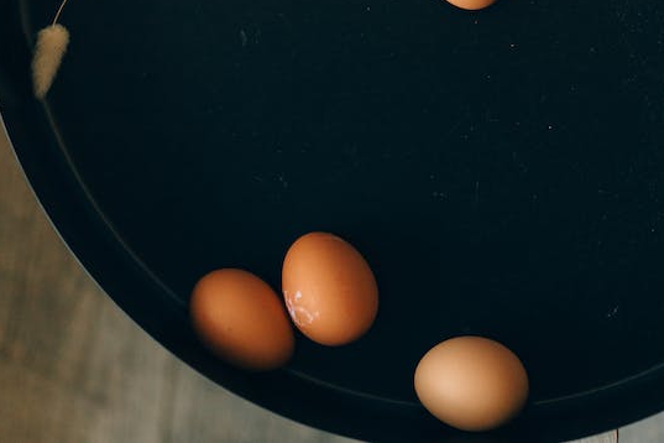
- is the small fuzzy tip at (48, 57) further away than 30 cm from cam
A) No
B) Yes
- B
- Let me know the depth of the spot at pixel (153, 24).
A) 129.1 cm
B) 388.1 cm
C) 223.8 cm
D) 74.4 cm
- D
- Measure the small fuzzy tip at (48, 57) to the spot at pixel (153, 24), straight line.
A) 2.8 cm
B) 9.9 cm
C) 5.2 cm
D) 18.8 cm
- C
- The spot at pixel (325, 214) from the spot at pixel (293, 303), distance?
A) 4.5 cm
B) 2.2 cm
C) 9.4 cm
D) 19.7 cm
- A
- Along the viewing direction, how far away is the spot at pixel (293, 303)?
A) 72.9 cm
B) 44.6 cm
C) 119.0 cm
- A
